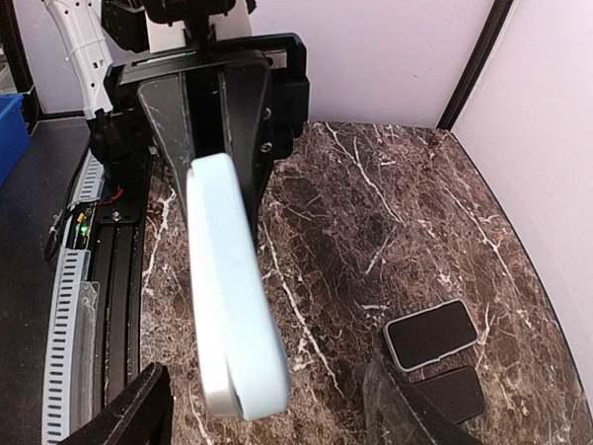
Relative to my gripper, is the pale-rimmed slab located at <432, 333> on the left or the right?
Right.
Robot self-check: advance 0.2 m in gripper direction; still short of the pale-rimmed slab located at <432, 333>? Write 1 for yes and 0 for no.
1
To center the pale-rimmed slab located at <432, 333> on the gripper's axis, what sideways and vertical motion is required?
Right by 0.229 m / down by 0.249 m.
